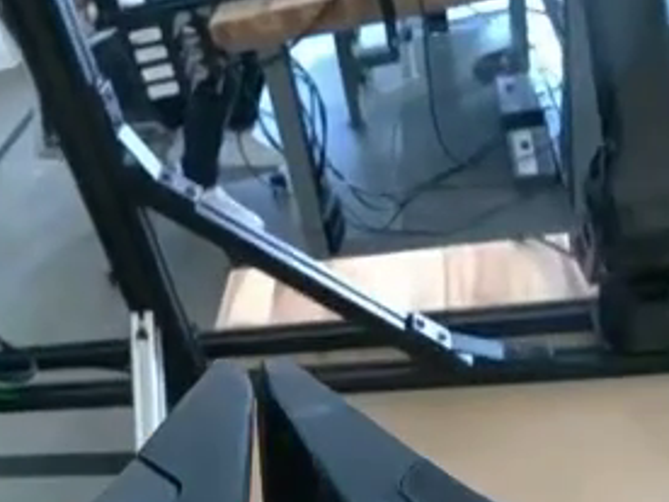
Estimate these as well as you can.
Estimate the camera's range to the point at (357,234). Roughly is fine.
Roughly 243cm
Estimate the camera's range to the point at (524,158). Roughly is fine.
Roughly 251cm
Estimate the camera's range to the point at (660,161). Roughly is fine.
Roughly 55cm
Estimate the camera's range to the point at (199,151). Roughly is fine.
Roughly 233cm
